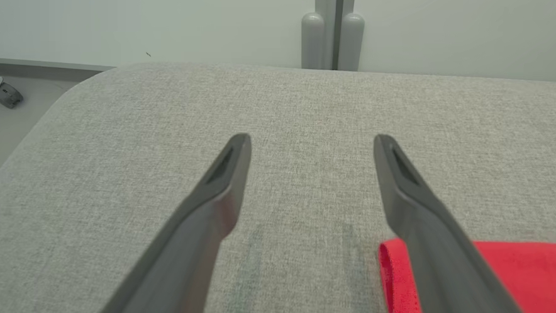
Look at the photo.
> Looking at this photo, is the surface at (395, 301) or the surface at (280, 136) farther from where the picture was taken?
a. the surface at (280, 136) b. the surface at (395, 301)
a
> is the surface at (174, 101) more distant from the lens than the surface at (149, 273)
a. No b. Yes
b
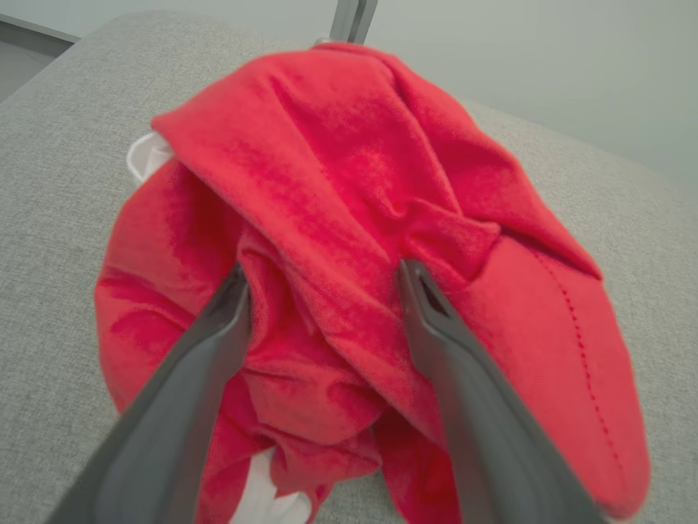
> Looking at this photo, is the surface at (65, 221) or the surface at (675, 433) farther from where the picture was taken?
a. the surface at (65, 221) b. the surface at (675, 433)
b
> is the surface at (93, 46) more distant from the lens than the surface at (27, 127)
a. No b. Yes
b
